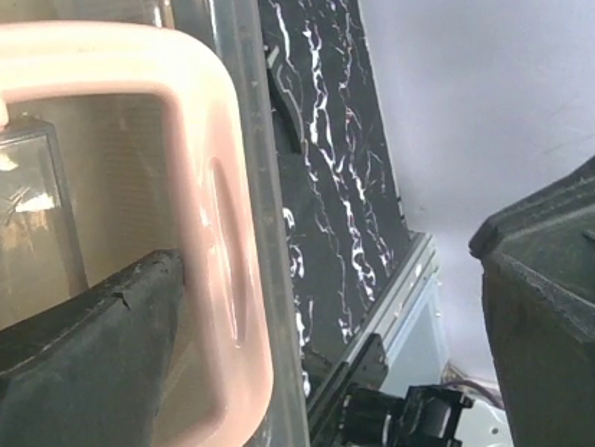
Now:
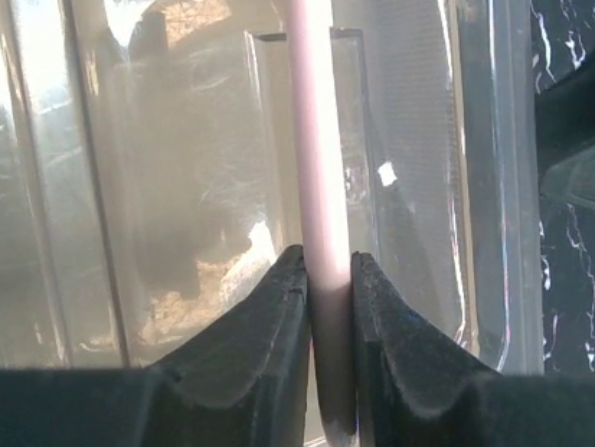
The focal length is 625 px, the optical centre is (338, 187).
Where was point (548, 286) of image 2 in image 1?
[301, 274]
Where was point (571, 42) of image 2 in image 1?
[308, 32]
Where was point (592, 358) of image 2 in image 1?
[346, 332]
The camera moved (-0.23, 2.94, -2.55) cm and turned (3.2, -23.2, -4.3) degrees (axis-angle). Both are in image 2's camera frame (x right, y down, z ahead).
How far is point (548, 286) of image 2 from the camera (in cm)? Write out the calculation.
In image 1: (301, 274)
Lens distortion: small
Corrected for the turn = (301, 274) rotated by (-3.2, 23.2, 4.3) degrees = (555, 323)
Disparity in y = 323 - 286 = 37 px
Pixels from centre = 323 - 187 = 136 px
Depth = (focal length × move down - pixels from centre × move ahead) / disparity = (625 × 2.94 - 136 × (-2.55)) / 37 = (1837.5 - (-346.8)) / 37 = 2184.3 / 37 = 59.0 cm
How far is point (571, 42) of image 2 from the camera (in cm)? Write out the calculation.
In image 1: (308, 32)
Lens distortion: small
Corrected for the turn = (308, 32) rotated by (-3.2, 23.2, 4.3) degrees = (581, 68)
Disparity in y = 68 - 42 = 26 px
Pixels from centre = 68 - 187 = -119 px
Depth = (focal length × move down - pixels from centre × move ahead) / disparity = (625 × 2.94 - (-119) × (-2.55)) / 26 = (1837.5 - 303.45) / 26 = 1534.05 / 26 = 59.0 cm
